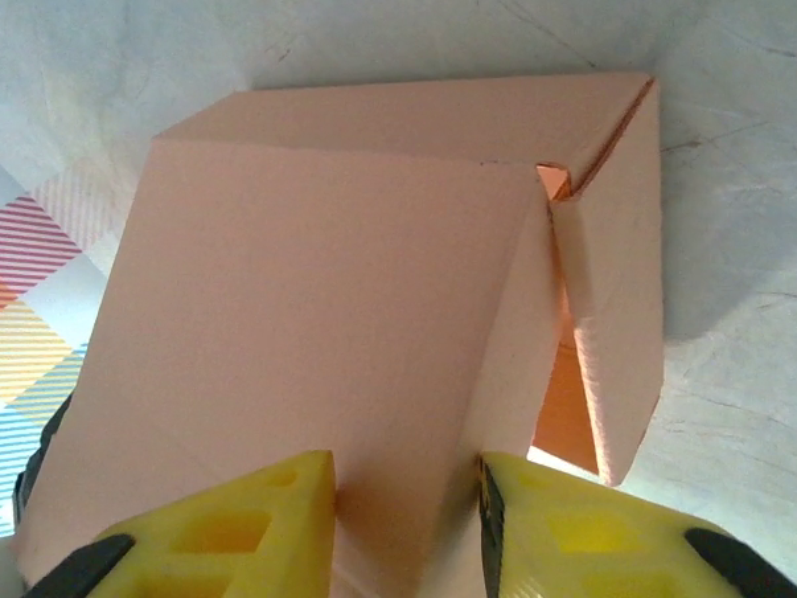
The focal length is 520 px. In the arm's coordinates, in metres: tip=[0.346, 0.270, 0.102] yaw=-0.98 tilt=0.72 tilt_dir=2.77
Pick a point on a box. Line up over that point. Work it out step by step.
Box: pixel (339, 320)
Going straight down, the gripper lands at: (406, 478)
Gap right in the image ≈ -0.029 m
Gap up in the image ≈ 0.006 m
Image right, in the arm's axes = (cos(yaw), sin(yaw)) = (cos(-0.98), sin(-0.98)) = (0.557, -0.830)
Image up, in the arm's axes = (-sin(yaw), cos(yaw)) = (0.830, 0.557)
Move = gap right * image right + gap up * image up = -0.029 * (0.557, -0.830) + 0.006 * (0.830, 0.557) = (-0.011, 0.027) m
Goal = tip + move = (0.346, 0.270) + (-0.011, 0.027) = (0.335, 0.297) m
Distance to move = sqrt((-0.011)^2 + 0.027^2) = 0.029 m
Lined up before moving (within 0.02 m)? 0.029 >= 0.02, so no
